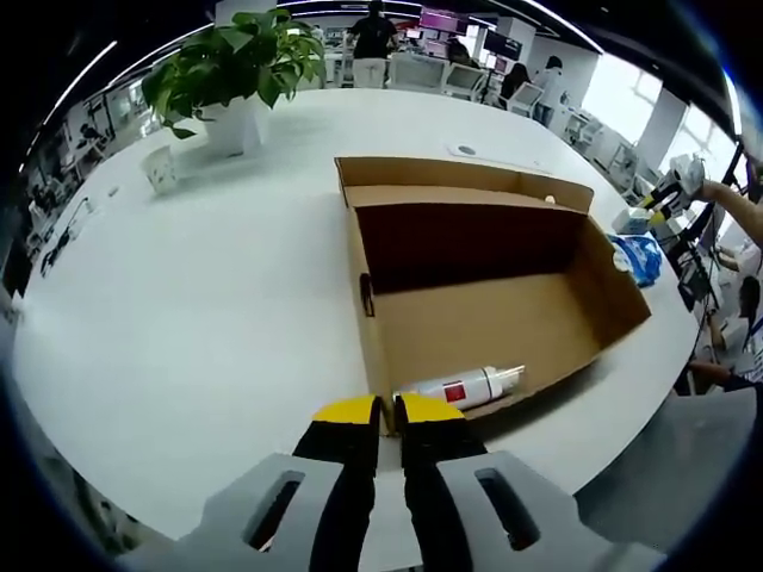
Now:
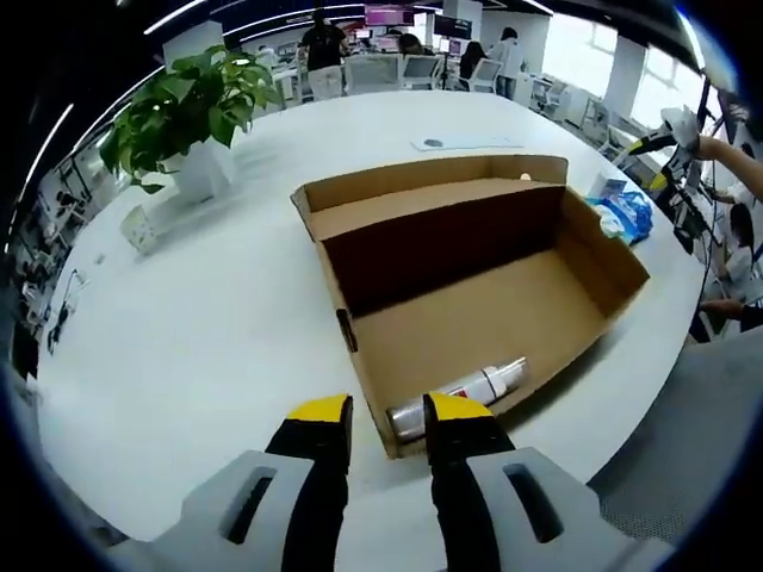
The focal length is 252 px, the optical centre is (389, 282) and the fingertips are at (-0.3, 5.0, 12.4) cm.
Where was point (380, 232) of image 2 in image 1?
[412, 215]
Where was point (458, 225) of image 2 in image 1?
[484, 226]
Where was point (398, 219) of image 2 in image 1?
[430, 205]
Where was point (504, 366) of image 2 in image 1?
[504, 370]
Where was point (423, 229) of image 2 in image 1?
[453, 221]
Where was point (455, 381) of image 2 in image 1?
[457, 374]
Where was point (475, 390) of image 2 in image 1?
[473, 386]
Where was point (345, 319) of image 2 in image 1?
[366, 287]
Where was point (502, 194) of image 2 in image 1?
[528, 207]
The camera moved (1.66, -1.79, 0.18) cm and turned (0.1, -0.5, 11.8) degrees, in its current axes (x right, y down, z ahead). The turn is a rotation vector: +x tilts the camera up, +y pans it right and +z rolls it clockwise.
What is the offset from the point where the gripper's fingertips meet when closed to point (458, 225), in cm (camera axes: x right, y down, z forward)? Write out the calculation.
Match in image 1: (484, 226)
Lens distortion: too large to triangulate
Depth ≈ 22.1 cm
Right of the camera ≈ 6.3 cm
Down from the camera ≈ -5.2 cm
From the fingertips = (right, down, depth) - fingertips = (6.3, -5.2, 22.1) - (-0.3, 5.0, 12.4) = (6.6, -10.2, 9.7) cm
Between the fingers? no
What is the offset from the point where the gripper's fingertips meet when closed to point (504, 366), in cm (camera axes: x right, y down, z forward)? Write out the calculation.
Match in image 1: (504, 370)
Lens distortion: too large to triangulate
Depth ≈ 18.5 cm
Right of the camera ≈ 9.5 cm
Down from the camera ≈ 6.9 cm
From the fingertips = (right, down, depth) - fingertips = (9.5, 6.9, 18.5) - (-0.3, 5.0, 12.4) = (9.8, 1.9, 6.1) cm
Between the fingers? no
